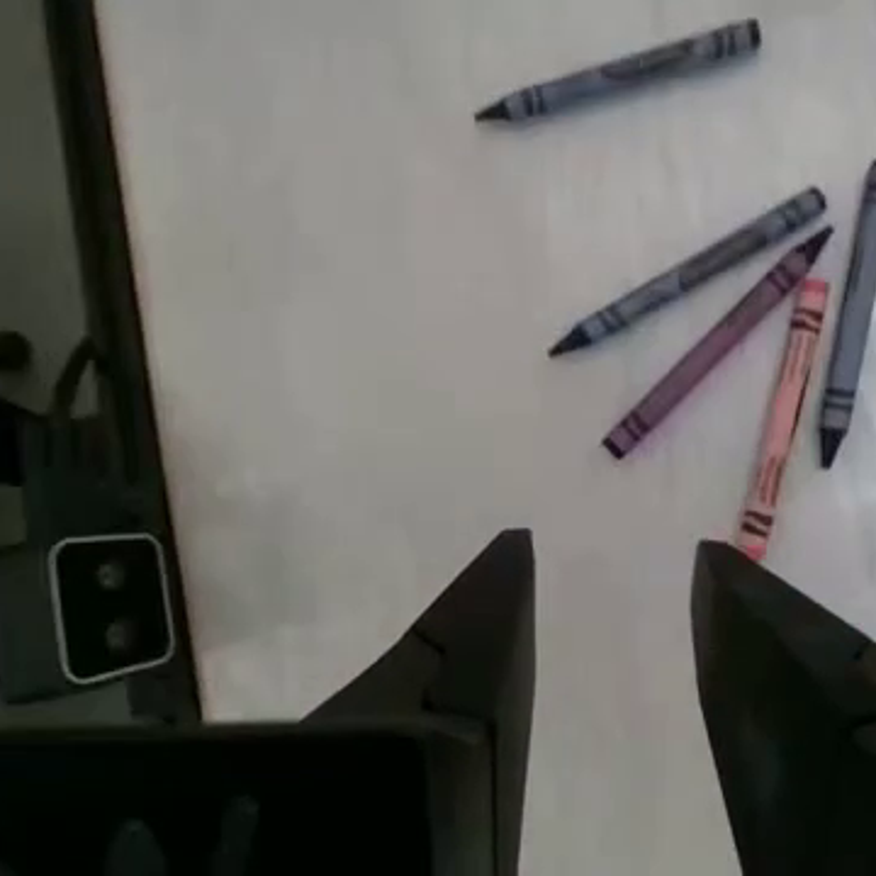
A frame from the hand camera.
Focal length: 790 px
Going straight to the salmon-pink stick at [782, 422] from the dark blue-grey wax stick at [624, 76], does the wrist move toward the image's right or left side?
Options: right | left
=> right
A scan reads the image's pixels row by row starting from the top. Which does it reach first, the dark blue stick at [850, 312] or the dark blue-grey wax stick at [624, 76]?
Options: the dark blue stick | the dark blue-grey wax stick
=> the dark blue-grey wax stick
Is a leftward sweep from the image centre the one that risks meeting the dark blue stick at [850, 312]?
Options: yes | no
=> no
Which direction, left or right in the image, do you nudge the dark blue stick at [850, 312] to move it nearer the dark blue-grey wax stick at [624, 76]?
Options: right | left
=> left
